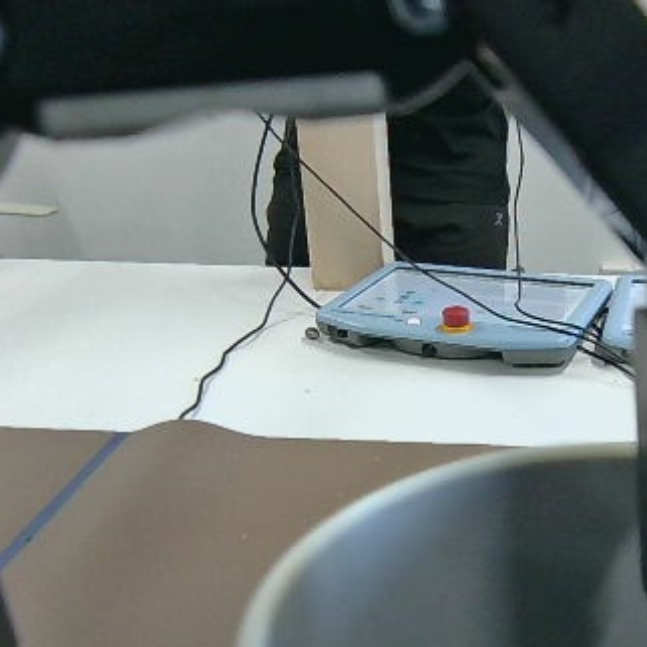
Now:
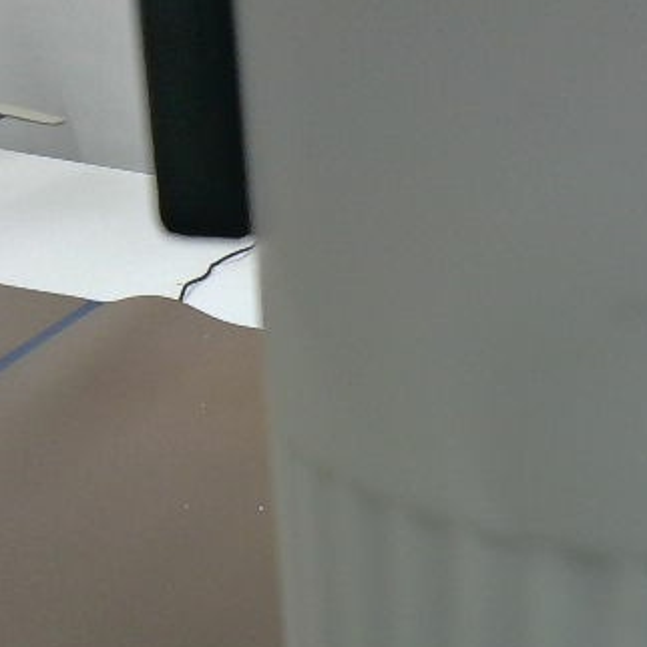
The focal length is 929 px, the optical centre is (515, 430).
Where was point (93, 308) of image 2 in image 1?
[120, 441]
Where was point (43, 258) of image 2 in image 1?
[60, 372]
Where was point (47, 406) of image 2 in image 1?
[90, 560]
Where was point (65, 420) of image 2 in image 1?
[110, 574]
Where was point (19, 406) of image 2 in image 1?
[63, 565]
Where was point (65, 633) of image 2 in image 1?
out of view
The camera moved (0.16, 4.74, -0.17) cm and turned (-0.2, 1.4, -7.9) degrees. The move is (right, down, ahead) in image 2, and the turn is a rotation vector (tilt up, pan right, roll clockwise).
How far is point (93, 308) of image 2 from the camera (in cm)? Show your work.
Match in image 1: (120, 441)
Lens distortion: small
Corrected for the turn = (120, 441) rotated by (0.2, -1.4, 7.9) degrees = (95, 381)
Shift in y = 381 - 308 = 73 px
Pixels from centre = 381 - 430 = -49 px
Depth = (focal length * move down - pixels from centre * move ahead) / shift = (929 * 4.74 - (-49) * (-0.17)) / 73 = (4403.46 - 8.33) / 73 = 4395.13 / 73 = 60.2 cm
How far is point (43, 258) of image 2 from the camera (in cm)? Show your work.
Match in image 1: (60, 372)
Lens distortion: small
Corrected for the turn = (60, 372) rotated by (0.2, -1.4, 7.9) degrees = (44, 304)
Shift in y = 304 - 258 = 46 px
Pixels from centre = 304 - 430 = -126 px
Depth = (focal length * move down - pixels from centre * move ahead) / shift = (929 * 4.74 - (-126) * (-0.17)) / 46 = (4403.46 - 21.42) / 46 = 4382.04 / 46 = 95.3 cm
